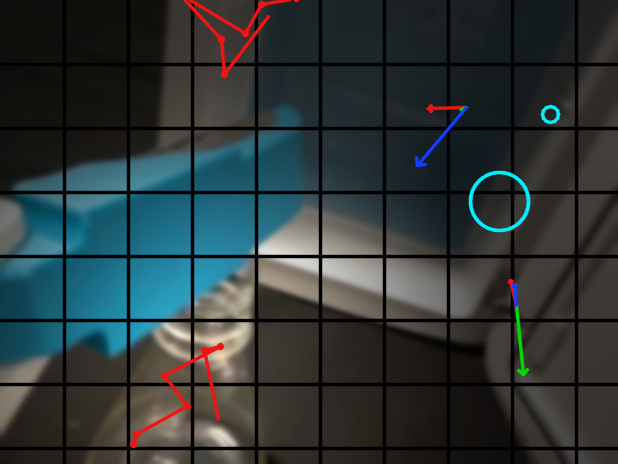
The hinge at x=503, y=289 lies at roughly 35.6 cm from the camera.
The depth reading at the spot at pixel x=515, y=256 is 34.7 cm.
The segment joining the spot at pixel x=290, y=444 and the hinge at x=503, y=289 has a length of 16.9 cm.
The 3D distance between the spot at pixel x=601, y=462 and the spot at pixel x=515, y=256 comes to 12.3 cm.
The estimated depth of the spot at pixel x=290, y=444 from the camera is 30.4 cm.
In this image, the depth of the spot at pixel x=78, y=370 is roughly 31.3 cm.
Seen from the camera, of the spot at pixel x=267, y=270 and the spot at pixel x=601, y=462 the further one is the spot at pixel x=267, y=270.
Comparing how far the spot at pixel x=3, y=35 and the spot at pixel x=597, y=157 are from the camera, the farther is the spot at pixel x=3, y=35.
